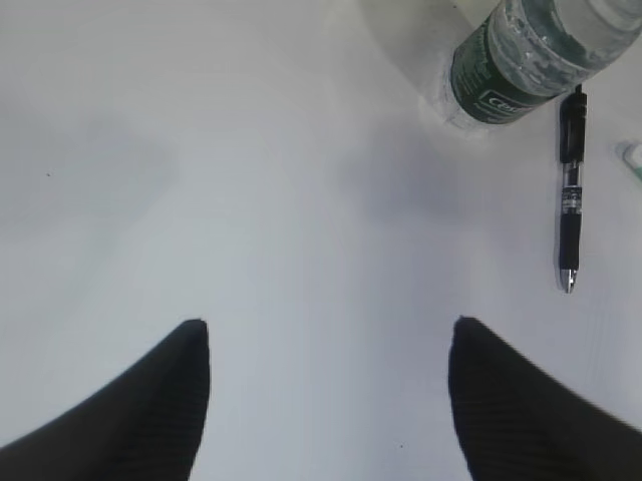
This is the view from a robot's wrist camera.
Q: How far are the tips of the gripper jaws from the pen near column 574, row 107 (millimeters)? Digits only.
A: 305
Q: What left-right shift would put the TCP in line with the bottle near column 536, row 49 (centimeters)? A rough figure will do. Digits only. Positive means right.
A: 10
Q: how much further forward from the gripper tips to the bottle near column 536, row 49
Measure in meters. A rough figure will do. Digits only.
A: 0.15
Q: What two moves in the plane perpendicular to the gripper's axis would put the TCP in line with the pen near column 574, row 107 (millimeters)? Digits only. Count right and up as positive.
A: [171, 24]
